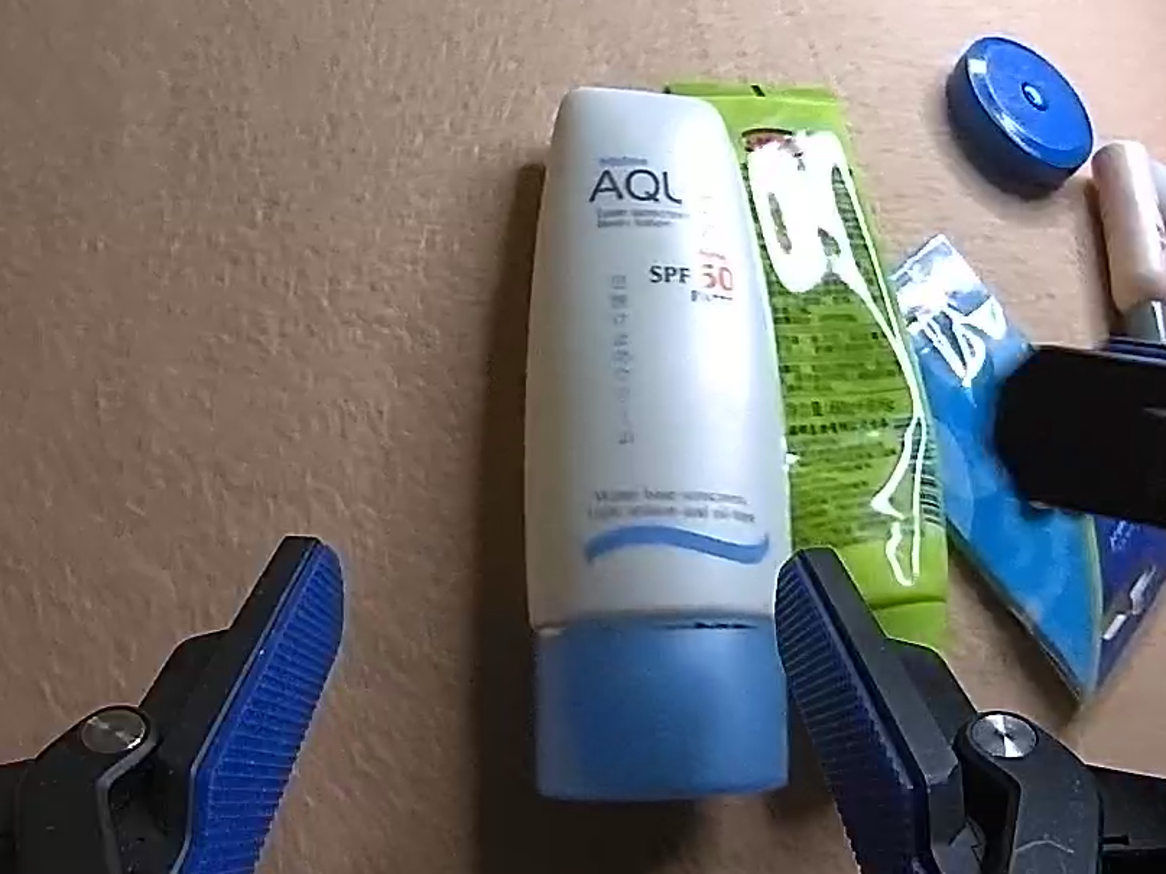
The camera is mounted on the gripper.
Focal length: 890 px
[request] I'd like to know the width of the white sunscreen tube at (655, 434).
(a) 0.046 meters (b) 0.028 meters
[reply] a
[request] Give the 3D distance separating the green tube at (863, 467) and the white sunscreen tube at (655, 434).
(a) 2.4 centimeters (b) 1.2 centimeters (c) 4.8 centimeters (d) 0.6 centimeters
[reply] c
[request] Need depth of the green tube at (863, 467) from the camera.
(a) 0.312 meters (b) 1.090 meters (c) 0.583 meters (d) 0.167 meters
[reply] d
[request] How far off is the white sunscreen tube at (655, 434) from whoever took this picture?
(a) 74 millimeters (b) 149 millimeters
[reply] b
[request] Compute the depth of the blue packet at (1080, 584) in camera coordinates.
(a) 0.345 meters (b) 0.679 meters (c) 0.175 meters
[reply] c
